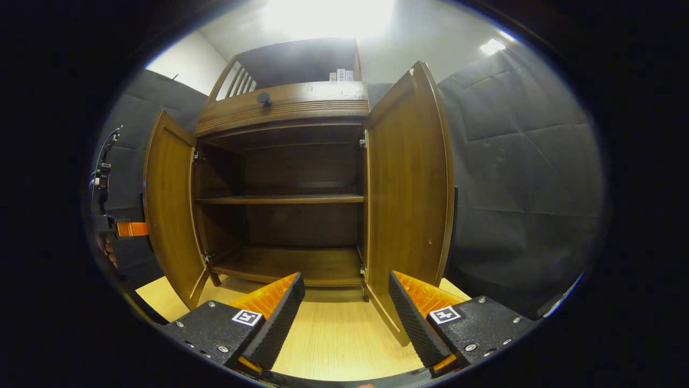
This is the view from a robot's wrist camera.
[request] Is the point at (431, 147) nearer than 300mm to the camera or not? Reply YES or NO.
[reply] YES
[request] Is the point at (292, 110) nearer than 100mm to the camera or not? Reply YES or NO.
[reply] NO
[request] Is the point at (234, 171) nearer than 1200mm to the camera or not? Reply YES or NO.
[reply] YES
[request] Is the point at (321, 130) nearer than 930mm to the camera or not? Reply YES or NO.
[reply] YES
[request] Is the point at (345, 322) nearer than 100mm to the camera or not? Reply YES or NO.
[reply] NO
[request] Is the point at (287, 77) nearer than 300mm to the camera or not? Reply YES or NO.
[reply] NO
